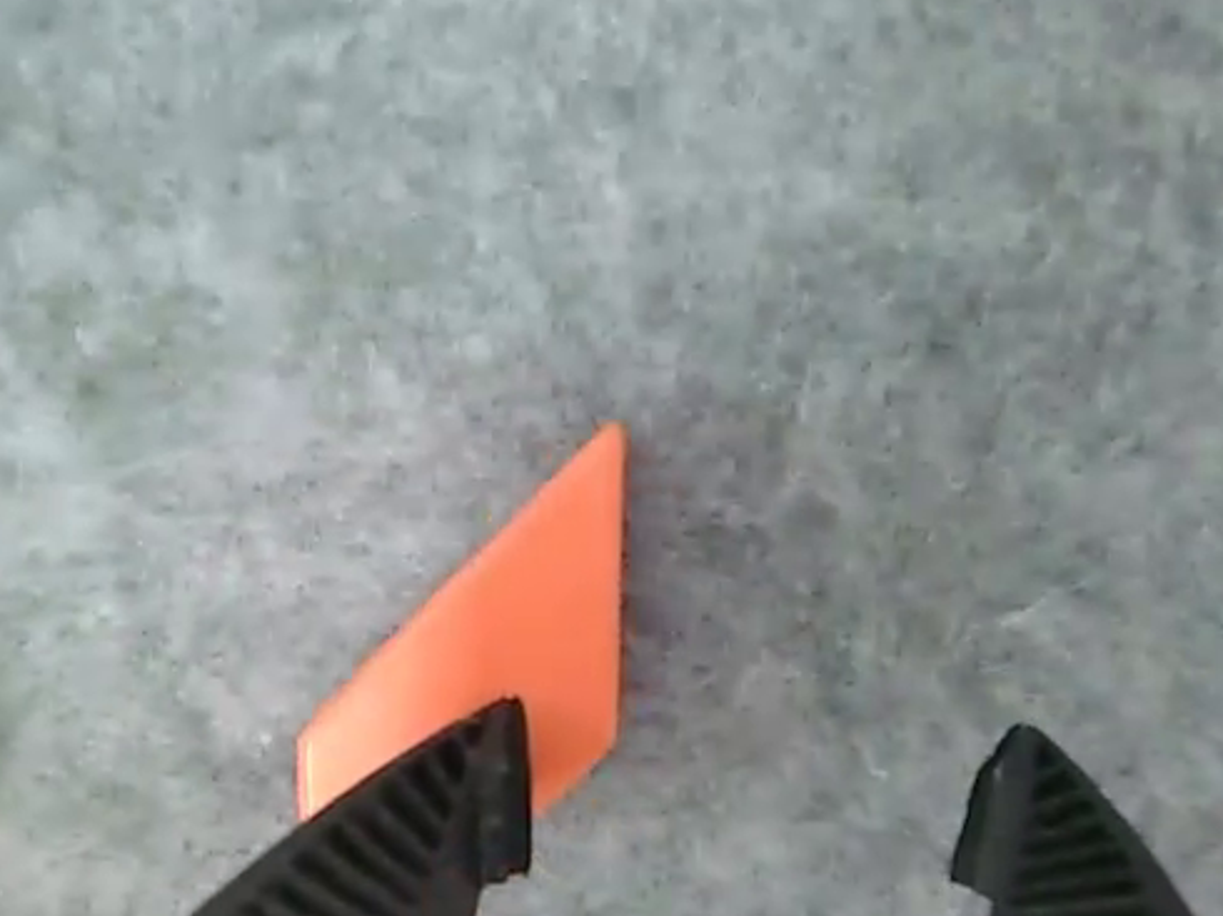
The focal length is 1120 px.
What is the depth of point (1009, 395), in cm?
12.8
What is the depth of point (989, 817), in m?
0.11
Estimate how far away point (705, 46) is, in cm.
12.3
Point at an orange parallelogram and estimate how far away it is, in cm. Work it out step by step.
Location: (492, 622)
Endpoints: (431, 594), (597, 759)
Apparent size = sqrt((597 - 431)^2 + (759 - 594)^2) = 234 px
Physical size ≈ 2.6 cm
Distance from the camera = focal length * physical size / apparent size = 1120 * 2.6 / 234 = 12.4 cm
